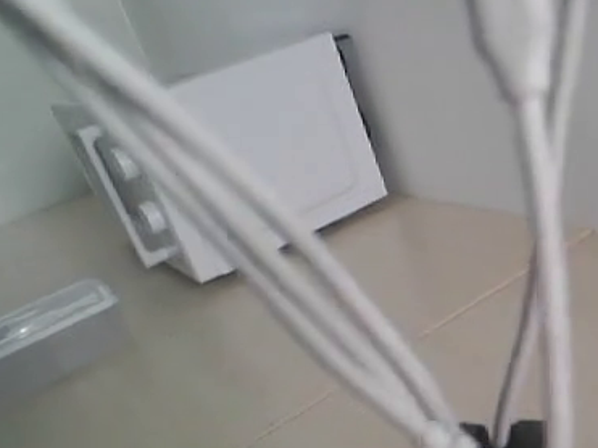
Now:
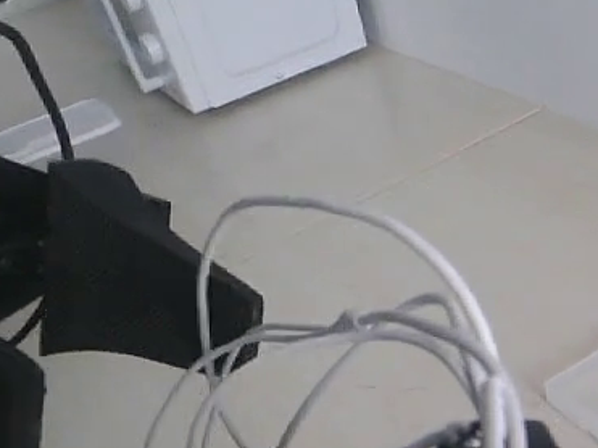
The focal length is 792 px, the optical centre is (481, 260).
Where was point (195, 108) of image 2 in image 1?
[202, 277]
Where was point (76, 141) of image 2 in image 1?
[66, 325]
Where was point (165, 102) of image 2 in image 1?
[170, 276]
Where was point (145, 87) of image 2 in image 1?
[148, 262]
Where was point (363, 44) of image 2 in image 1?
[384, 193]
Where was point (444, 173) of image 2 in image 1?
[489, 314]
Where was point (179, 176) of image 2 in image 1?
[182, 353]
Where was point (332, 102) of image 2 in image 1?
[354, 255]
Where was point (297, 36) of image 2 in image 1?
[311, 191]
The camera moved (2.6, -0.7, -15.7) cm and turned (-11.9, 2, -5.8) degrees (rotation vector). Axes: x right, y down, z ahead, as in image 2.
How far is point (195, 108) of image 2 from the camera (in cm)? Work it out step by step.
Match in image 1: (202, 277)
Lens distortion: small
Without the rotation = (202, 277) rotated by (11.9, -2, 5.8) degrees = (172, 79)
Disparity in y = 79 - 108 = -29 px
Pixels from centre = 79 - 260 = -181 px
Depth = (focal length · move down - pixels from centre · move ahead) / disparity = (792 · (-0.7) - (-181) · (-15.7)) / (-29) = (-554.4 - 2841.7) / (-29) = -3396.1 / (-29) = 117.1 cm
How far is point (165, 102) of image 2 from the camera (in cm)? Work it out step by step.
Match in image 1: (170, 276)
Lens distortion: small
Without the rotation = (170, 276) rotated by (11.9, -2, 5.8) degrees = (139, 74)
Disparity in y = 74 - 102 = -28 px
Pixels from centre = 74 - 260 = -186 px
Depth = (focal length · move down - pixels from centre · move ahead) / disparity = (792 · (-0.7) - (-186) · (-15.7)) / (-28) = (-554.4 - 2920.2) / (-28) = -3474.6 / (-28) = 124.1 cm
